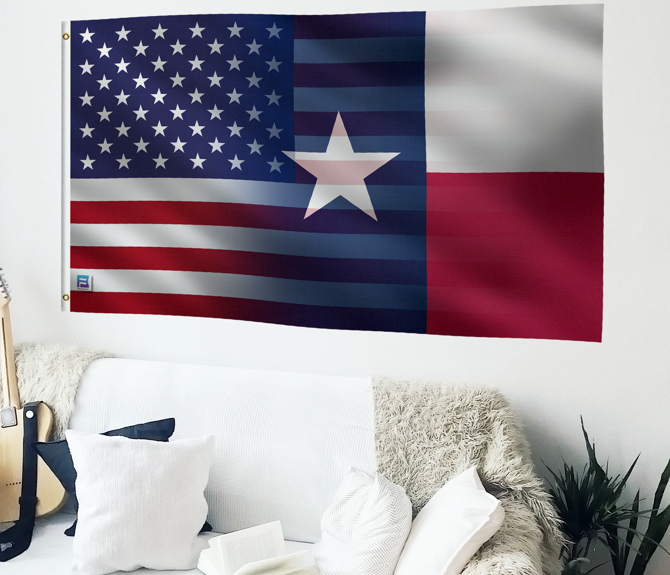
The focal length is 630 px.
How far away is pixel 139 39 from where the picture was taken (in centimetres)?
226

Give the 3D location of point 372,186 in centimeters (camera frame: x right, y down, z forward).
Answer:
(13, -34, 212)

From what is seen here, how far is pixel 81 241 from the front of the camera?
2.39 meters

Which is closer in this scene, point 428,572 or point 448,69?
point 428,572

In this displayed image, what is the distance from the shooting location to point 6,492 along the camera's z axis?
2.03 metres

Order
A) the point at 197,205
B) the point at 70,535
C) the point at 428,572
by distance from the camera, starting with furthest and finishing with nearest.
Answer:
the point at 197,205
the point at 70,535
the point at 428,572

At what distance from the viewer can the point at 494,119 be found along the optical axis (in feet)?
6.64

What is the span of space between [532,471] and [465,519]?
343 mm

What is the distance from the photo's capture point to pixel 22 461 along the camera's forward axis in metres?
2.04

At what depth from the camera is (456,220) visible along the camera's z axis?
207 centimetres

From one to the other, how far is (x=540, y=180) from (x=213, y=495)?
4.71 ft

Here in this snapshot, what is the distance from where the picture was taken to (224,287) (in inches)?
90.0

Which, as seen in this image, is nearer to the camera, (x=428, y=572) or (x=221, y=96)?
(x=428, y=572)

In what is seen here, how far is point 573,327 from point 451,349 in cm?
39

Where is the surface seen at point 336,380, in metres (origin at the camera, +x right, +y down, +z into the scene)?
(0.00, 0.30, 2.06)

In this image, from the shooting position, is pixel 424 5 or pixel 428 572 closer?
pixel 428 572

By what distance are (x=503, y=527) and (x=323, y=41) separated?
1.60 m

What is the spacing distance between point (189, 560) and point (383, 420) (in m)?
0.68

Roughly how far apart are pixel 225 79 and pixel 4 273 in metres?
1.17

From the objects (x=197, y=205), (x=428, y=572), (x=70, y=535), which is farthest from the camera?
(x=197, y=205)

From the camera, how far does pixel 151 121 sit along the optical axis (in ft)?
7.49

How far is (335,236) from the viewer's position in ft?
7.11

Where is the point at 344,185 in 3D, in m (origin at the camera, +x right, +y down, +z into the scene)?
(0.03, -0.35, 2.14)
